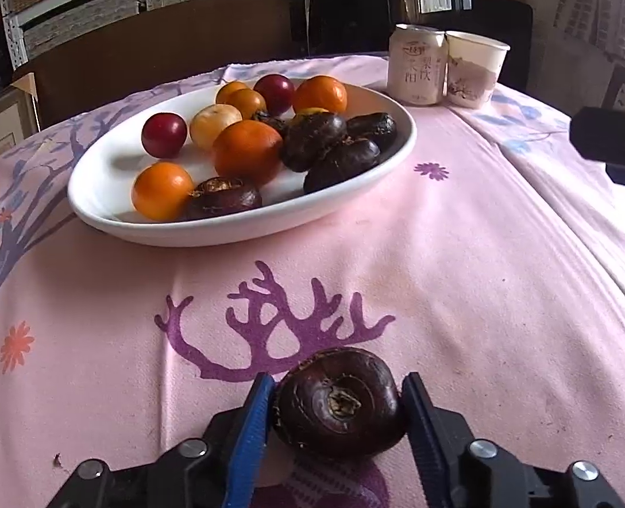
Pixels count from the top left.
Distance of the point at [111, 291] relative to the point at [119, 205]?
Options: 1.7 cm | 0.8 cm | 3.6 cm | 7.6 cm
7.6 cm
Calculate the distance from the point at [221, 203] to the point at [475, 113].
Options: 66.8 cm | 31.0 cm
31.0 cm
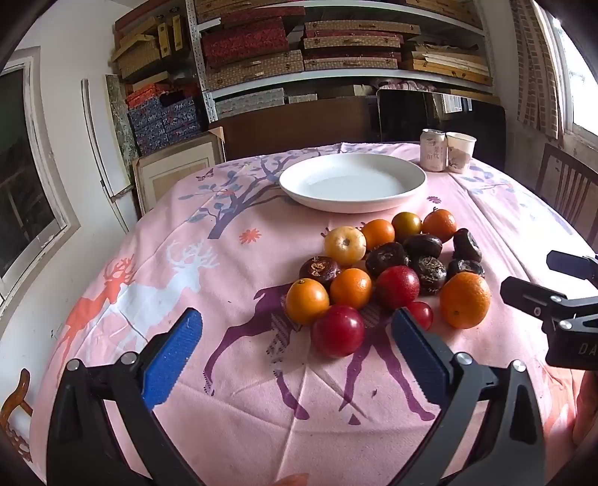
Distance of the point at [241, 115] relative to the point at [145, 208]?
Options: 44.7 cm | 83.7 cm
83.7 cm
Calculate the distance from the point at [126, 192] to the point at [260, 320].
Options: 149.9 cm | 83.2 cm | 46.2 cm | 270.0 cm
149.9 cm
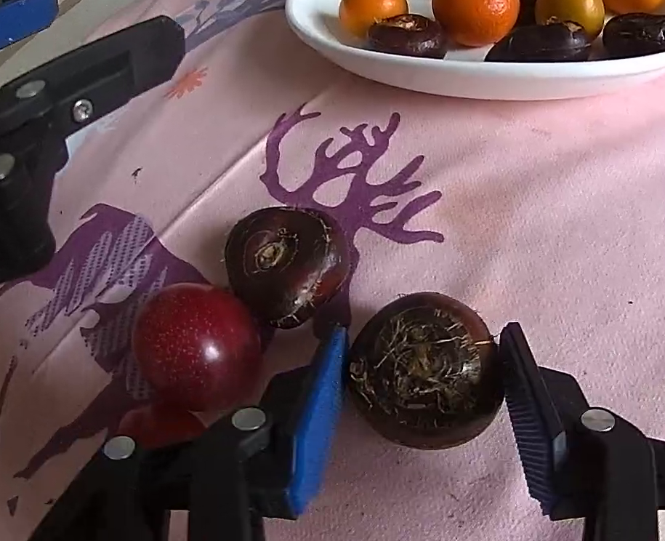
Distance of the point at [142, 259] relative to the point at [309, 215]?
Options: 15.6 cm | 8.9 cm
8.9 cm
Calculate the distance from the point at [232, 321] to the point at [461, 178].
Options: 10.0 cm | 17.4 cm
10.0 cm
